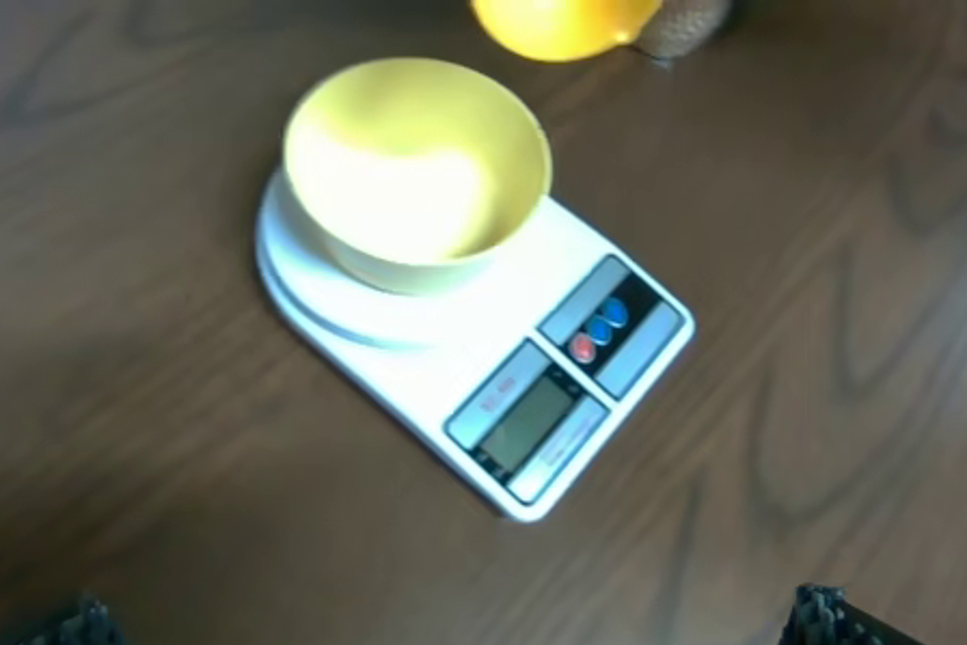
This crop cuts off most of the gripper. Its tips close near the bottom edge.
Q: The pale yellow bowl seen at (417, 147), left of the hand or right of it?
A. right B. left
A: B
Q: Straight-line distance, gripper fingertips to the white scale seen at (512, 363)?
A. 39 cm B. 26 cm
A: B
Q: How far in front of the tool tip does the pale yellow bowl seen at (417, 147) sit along the tool axis, ignoring sideways offset?
A. 31 cm B. 15 cm C. 7 cm
A: A
Q: In the wrist camera image, does the gripper need to move up or down to point straight at the pale yellow bowl seen at (417, 147)?
A. up B. down
A: A
